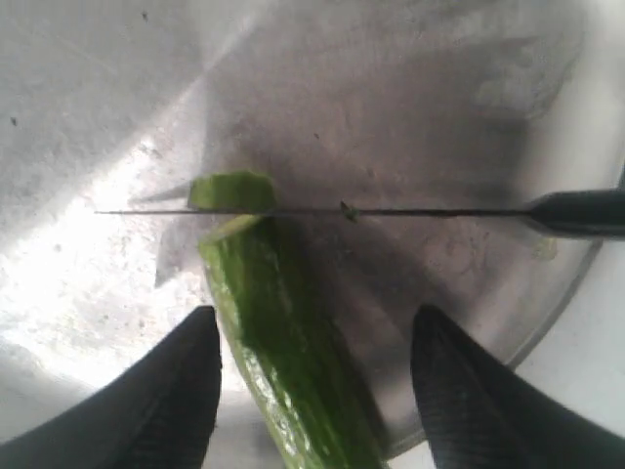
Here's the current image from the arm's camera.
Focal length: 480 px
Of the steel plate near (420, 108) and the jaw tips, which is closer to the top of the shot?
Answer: the steel plate near (420, 108)
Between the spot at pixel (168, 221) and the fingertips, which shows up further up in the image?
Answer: the spot at pixel (168, 221)
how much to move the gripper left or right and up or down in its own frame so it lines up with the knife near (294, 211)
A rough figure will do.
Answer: 7 mm left and 20 mm up
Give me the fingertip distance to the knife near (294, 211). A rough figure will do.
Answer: 44 mm
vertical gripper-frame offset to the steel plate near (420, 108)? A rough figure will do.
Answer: 50 mm up
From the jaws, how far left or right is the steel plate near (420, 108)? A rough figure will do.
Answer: 32 mm right
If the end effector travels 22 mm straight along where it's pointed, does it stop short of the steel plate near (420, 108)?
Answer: yep
